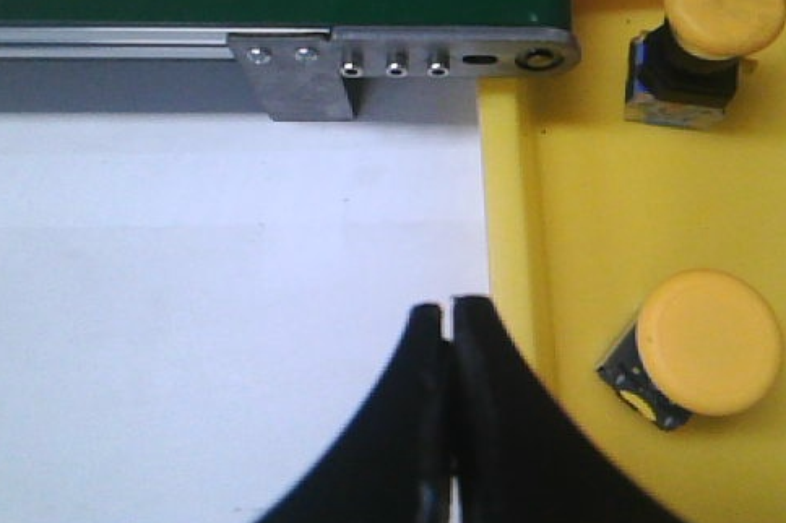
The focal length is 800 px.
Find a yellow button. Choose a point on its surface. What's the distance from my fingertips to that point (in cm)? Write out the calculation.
Where the fingertips would meet: at (465, 364), depth ≈ 11.7 cm
Yellow button: at (707, 330), depth ≈ 21.5 cm
Forward = object depth - fingertip depth = 21.5 - 11.7 = 9.8 cm
Right of the fingertips ≈ 6.7 cm
Down from the fingertips ≈ 1.8 cm
Distance = sqrt(forward^2 + right^2 + down^2) = sqrt(9.8^2 + 6.7^2 + 1.8^2) = 12.0 cm
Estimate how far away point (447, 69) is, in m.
0.264
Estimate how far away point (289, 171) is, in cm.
31.4
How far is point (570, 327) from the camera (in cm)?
29.1
